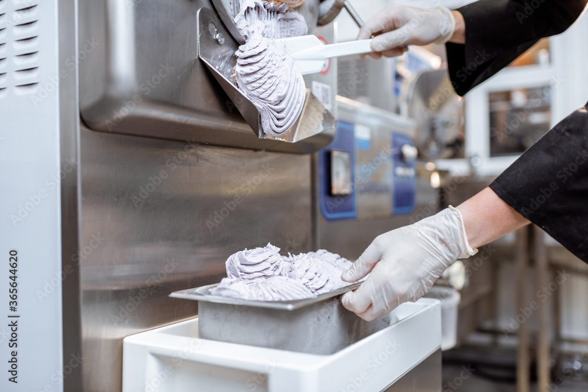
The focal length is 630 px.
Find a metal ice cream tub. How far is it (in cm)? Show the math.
Pixel: (283, 322)
Edge pixels: (170, 295), (390, 324)
Size in pixels = √((390 − 170)² + (324 − 295)²) = 222 px
Real size ≈ 30.3 cm
Depth = focal length × real size / size in pixels = 630 × 30.3 / 222 = 86.0 cm
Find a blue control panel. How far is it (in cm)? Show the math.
Pixel: (326, 180)
Edge pixels: (335, 219), (340, 120)
Size in pixels = √((340 − 335)² + (219 − 120)²) = 99 px
Real size ≈ 24.3 cm
Depth = focal length × real size / size in pixels = 630 × 24.3 / 99 = 154.6 cm
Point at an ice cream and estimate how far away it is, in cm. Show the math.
Pixel: (280, 275)
Edge pixels: (211, 289), (351, 263)
Size in pixels = √((351 − 211)² + (289 − 263)²) = 142 px
Real size ≈ 20.6 cm
Depth = focal length × real size / size in pixels = 630 × 20.6 / 142 = 91.4 cm
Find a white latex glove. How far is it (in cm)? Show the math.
Pixel: (406, 264)
Edge pixels: (344, 306), (462, 223)
Size in pixels = √((462 − 344)² + (306 − 223)²) = 144 px
Real size ≈ 22.1 cm
Depth = focal length × real size / size in pixels = 630 × 22.1 / 144 = 96.7 cm
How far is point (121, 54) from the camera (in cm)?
84.9
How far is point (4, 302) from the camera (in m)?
0.930
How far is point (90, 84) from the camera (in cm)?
86.8
